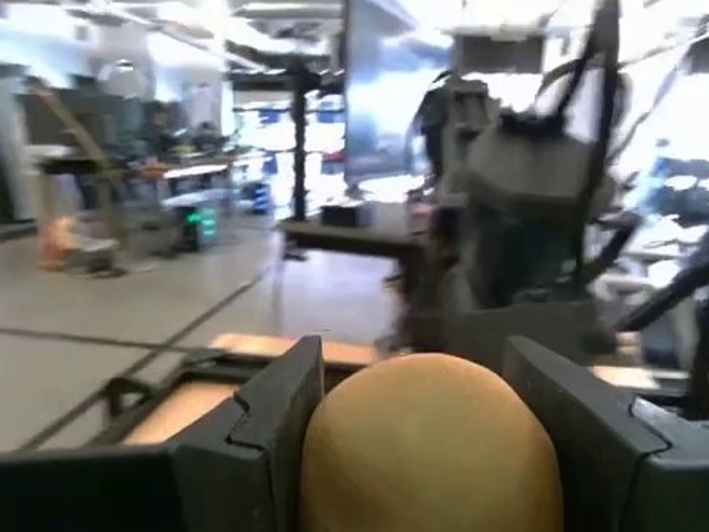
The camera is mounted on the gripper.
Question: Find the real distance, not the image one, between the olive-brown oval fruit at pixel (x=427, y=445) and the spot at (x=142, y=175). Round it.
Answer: 5.1 m

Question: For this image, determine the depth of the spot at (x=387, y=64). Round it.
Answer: 1.1 m

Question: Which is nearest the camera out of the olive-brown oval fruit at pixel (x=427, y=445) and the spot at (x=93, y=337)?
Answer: the olive-brown oval fruit at pixel (x=427, y=445)

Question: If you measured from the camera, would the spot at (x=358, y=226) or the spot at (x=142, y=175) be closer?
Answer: the spot at (x=358, y=226)

